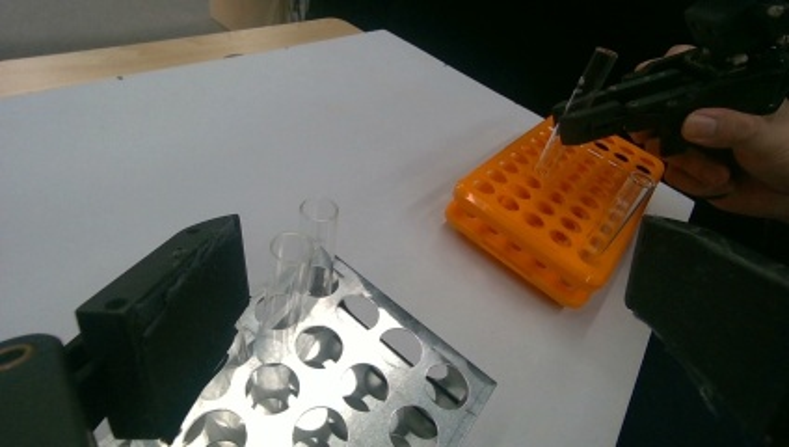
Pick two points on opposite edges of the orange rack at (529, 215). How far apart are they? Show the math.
Physical size ≈ 12.3 cm
Edge pixels: (489, 162), (628, 242)
Apparent size = sqrt((628 - 489)^2 + (242 - 162)^2) = 160 px
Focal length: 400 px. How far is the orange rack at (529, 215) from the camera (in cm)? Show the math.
Depth = focal length * physical size / apparent size = 400 * 12.3 / 160 = 30.8 cm
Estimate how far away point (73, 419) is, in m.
0.04
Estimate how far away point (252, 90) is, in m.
0.42
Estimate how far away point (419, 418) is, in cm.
14.9
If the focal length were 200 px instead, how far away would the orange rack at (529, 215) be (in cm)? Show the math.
Depth = focal length * physical size / apparent size = 200 * 12.3 / 160 = 15.4 cm
